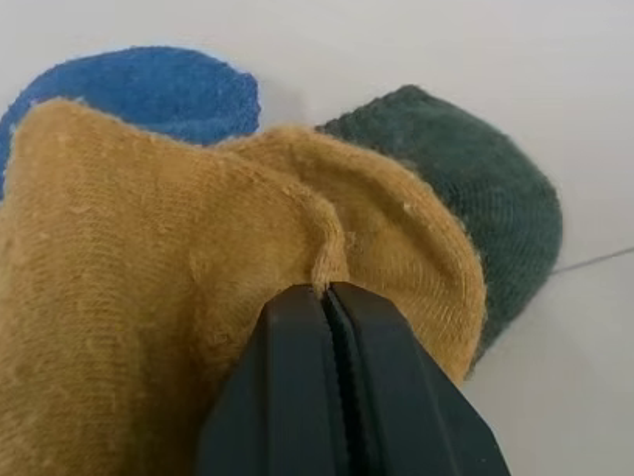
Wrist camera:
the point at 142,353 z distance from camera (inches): 3
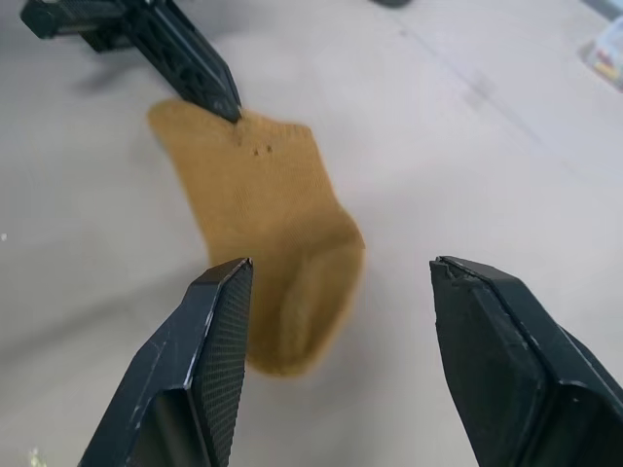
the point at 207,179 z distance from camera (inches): 8
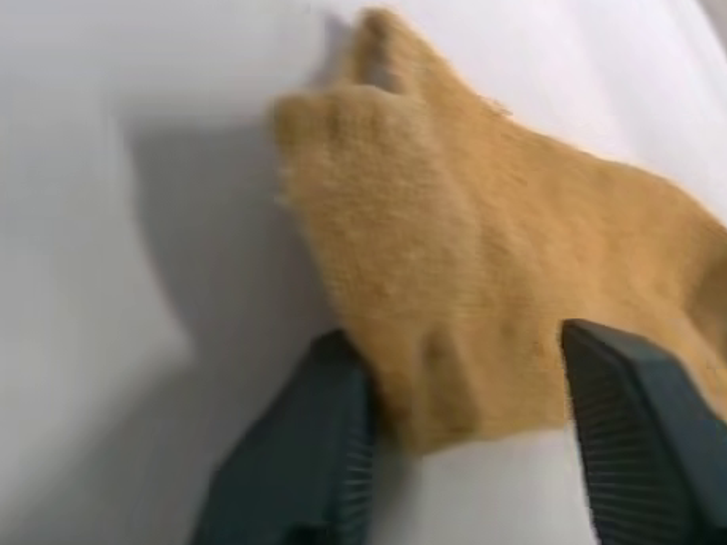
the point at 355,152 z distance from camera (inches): 4
